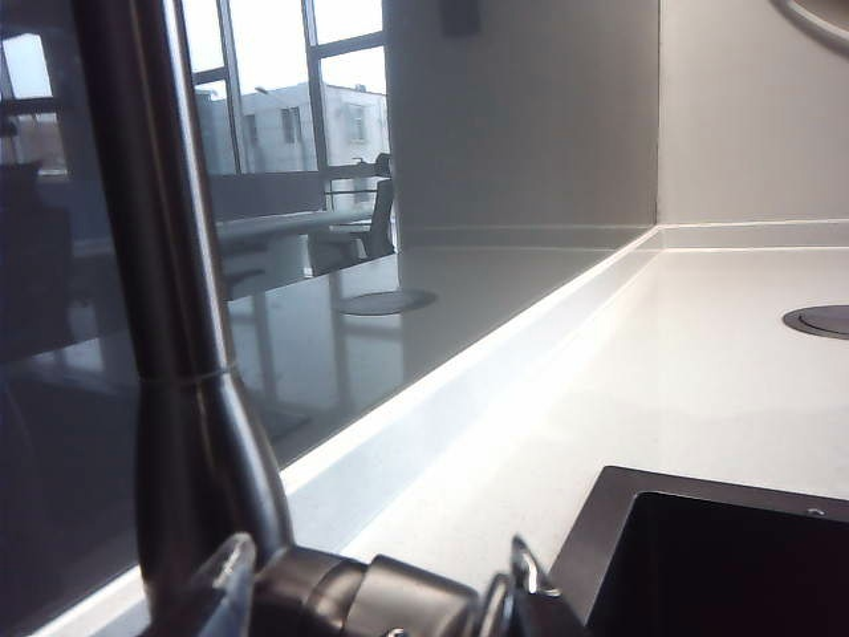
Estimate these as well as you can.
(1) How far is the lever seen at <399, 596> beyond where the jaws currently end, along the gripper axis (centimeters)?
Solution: Roughly 2.7cm ahead of the tips.
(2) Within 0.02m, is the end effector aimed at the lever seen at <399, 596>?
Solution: no
